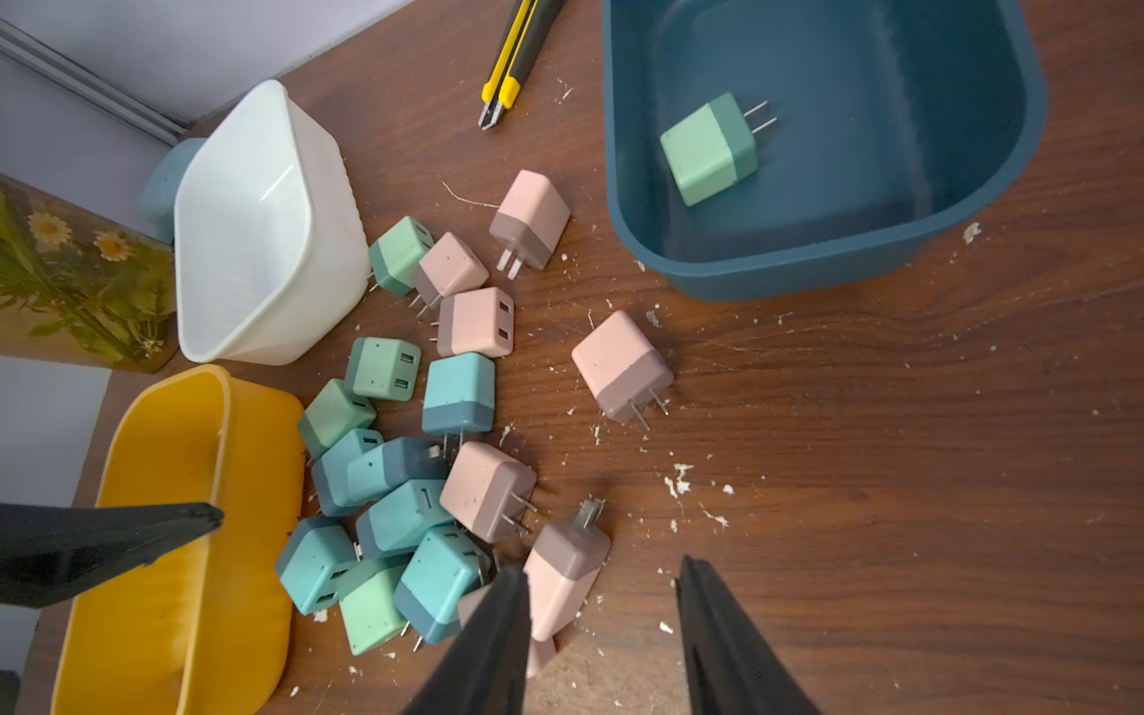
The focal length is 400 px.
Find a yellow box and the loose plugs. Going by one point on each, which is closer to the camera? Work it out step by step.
Yellow box: at (260, 446), depth ≈ 30.7 cm
Loose plugs: at (457, 392), depth ≈ 26.7 cm
Comparison: 26.7 < 30.7
Answer: loose plugs
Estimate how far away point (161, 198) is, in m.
0.522
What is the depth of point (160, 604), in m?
0.342
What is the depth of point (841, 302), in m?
0.216
